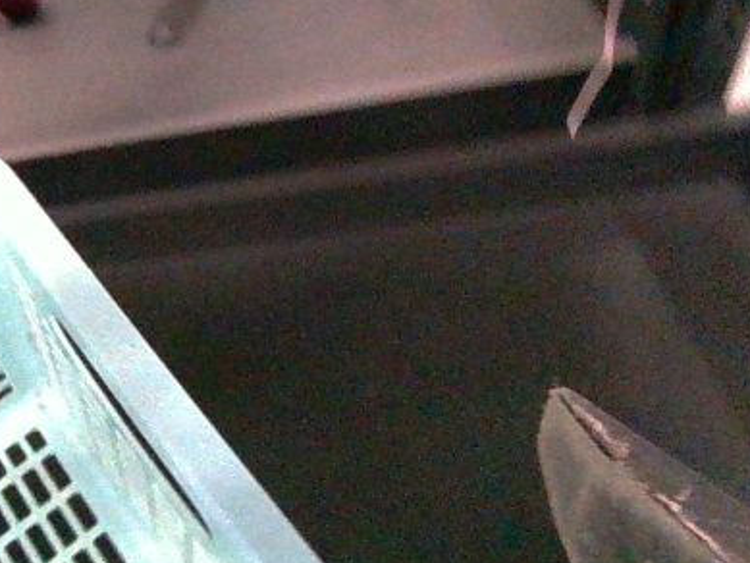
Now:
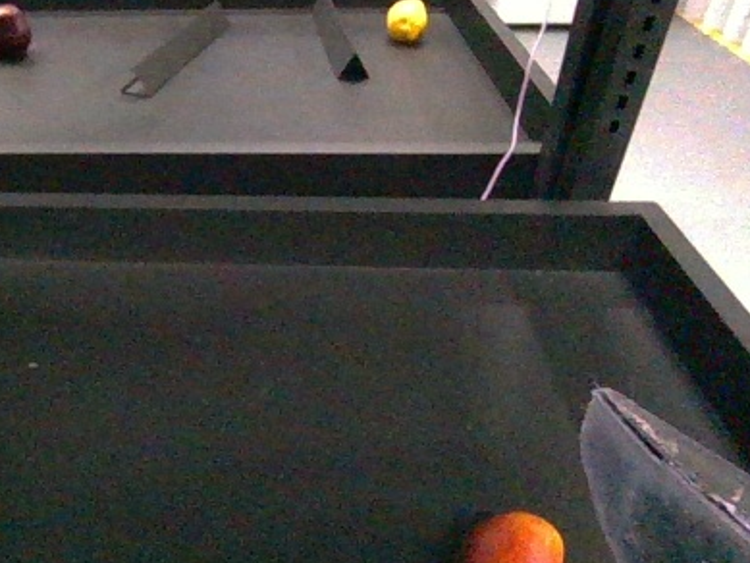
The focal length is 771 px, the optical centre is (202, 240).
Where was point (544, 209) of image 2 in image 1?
[652, 131]
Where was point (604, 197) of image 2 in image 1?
[719, 100]
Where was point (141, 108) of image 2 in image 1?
[173, 60]
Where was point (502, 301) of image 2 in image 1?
[613, 241]
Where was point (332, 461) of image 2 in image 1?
[461, 471]
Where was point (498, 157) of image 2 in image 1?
[588, 71]
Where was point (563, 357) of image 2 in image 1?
[693, 302]
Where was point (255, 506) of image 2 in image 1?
[389, 536]
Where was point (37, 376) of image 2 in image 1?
hidden
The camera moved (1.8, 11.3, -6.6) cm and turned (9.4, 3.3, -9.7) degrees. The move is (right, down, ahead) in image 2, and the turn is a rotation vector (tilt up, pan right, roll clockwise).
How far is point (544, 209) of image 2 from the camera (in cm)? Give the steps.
Match in image 1: (652, 131)
Lens distortion: small
Corrected for the turn = (652, 131) rotated by (-9.4, -3.3, 9.7) degrees = (595, 330)
Parallax in y = 330 - 209 = 121 px
Pixels from centre = 330 - 240 = 90 px
Depth = (focal length * move down - pixels from centre * move ahead) / parallax = (771 * 11.3 - 90 * (-6.6)) / 121 = (8712.3 - (-594)) / 121 = 9306.3 / 121 = 76.9 cm
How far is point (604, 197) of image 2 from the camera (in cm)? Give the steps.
Match in image 1: (719, 100)
Lens distortion: small
Corrected for the turn = (719, 100) rotated by (-9.4, -3.3, 9.7) degrees = (659, 311)
Parallax in y = 311 - 197 = 114 px
Pixels from centre = 311 - 240 = 71 px
Depth = (focal length * move down - pixels from centre * move ahead) / parallax = (771 * 11.3 - 71 * (-6.6)) / 114 = (8712.3 - (-468.6)) / 114 = 9180.9 / 114 = 80.5 cm
